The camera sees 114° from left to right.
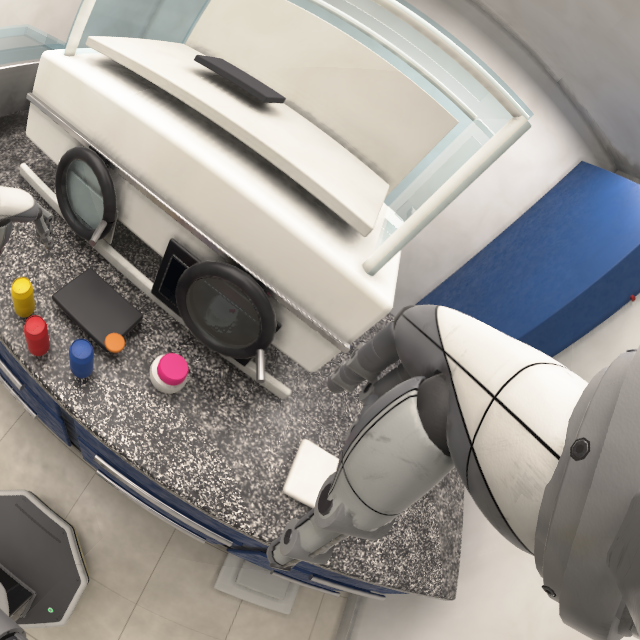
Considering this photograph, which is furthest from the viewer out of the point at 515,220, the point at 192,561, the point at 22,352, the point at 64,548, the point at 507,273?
the point at 515,220

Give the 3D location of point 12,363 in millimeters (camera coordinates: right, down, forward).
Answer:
(-950, 134, 664)

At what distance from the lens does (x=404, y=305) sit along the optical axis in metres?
2.90

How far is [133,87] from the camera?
1.856ft

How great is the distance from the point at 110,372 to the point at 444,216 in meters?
2.43

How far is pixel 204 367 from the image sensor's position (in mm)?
833

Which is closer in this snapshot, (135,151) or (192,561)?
(135,151)

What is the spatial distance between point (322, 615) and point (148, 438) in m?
1.53

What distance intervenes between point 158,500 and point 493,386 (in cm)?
94.2

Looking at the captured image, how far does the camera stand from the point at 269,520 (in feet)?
2.24

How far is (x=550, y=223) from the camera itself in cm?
170.5

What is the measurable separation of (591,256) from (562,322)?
1.294ft

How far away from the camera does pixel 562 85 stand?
1.38 meters

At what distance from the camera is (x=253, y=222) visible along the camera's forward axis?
61.8 centimetres

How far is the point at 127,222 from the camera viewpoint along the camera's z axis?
0.70 meters

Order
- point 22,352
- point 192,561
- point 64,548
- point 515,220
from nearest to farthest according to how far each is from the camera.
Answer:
point 22,352, point 64,548, point 192,561, point 515,220

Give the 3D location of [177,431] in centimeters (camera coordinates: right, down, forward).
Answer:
(-34.0, 26.6, 68.5)

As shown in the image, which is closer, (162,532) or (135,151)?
(135,151)

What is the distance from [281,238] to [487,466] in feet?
2.00

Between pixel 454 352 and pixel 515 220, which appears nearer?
pixel 454 352

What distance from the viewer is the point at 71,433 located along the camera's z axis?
3.112 ft

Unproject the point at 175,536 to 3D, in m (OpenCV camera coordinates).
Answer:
(-0.667, 1.000, 1.147)

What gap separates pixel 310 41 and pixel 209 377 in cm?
109.8
